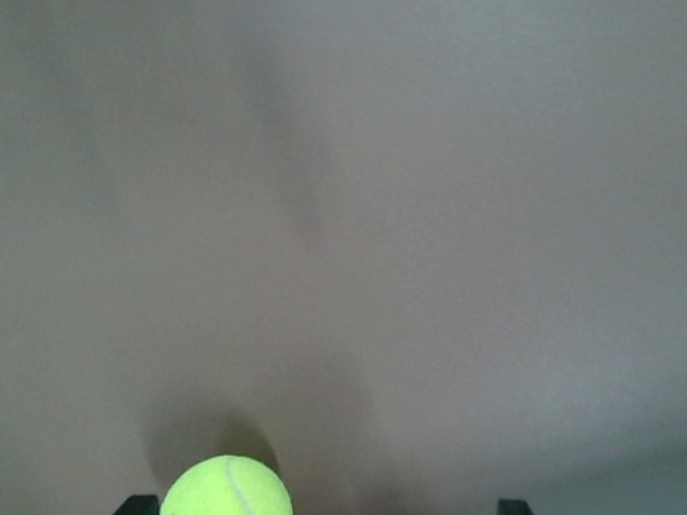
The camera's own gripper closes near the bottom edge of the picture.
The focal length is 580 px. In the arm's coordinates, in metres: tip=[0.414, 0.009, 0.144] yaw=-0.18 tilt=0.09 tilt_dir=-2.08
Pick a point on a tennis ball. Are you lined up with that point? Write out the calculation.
Tennis ball: pixel (227, 508)
Spot straight below the gripper: (355, 365)
Error right in the image ≈ -0.056 m
Error up in the image ≈ -0.049 m
Image right, in the arm's axes = (cos(yaw), sin(yaw)) = (cos(-0.18), sin(-0.18)) = (0.984, -0.179)
Image up, in the arm's axes = (-sin(yaw), cos(yaw)) = (0.179, 0.984)
Move = error right · image right + error up · image up = -0.056 · (0.984, -0.179) + (-0.049) · (0.179, 0.984) = (-0.064, -0.038) m
Target = tip + move = (0.414, 0.009) + (-0.064, -0.038) = (0.350, -0.029) m
Length of the move = √((-0.064)² + (-0.038)²) = 0.074 m
Lined up (within 0.02 m)? 0.074 ≥ 0.02, so no
